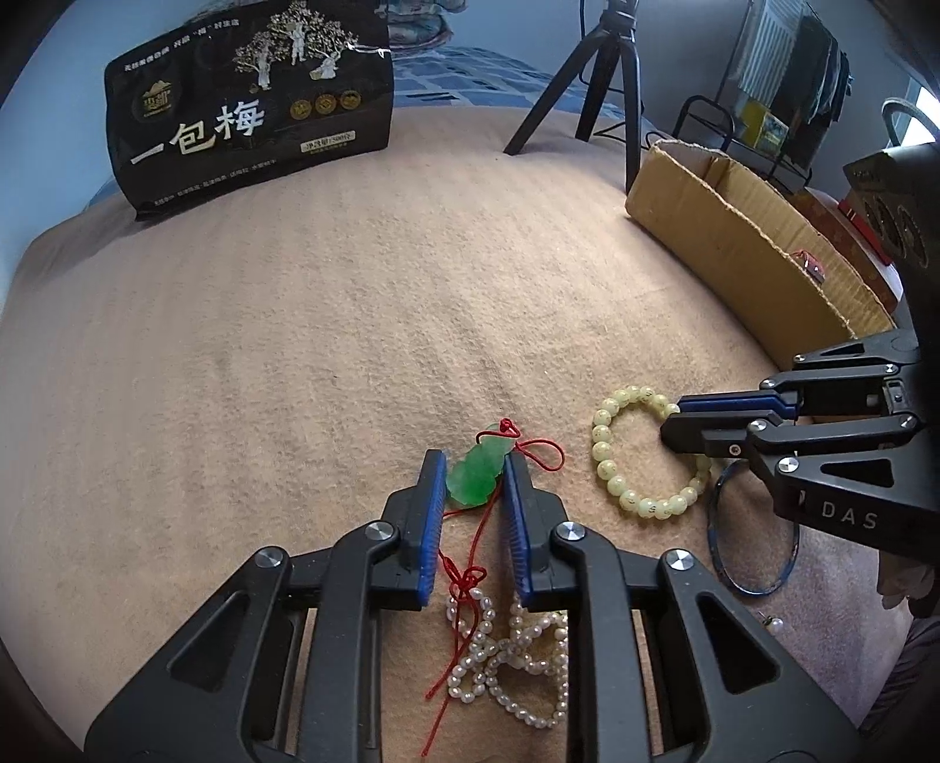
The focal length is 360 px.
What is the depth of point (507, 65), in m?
0.743
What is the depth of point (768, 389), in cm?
11.6
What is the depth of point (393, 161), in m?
0.249
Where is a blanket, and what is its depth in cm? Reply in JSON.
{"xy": [294, 353], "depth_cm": 14.2}
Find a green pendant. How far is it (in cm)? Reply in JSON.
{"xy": [479, 470], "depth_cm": 12.3}
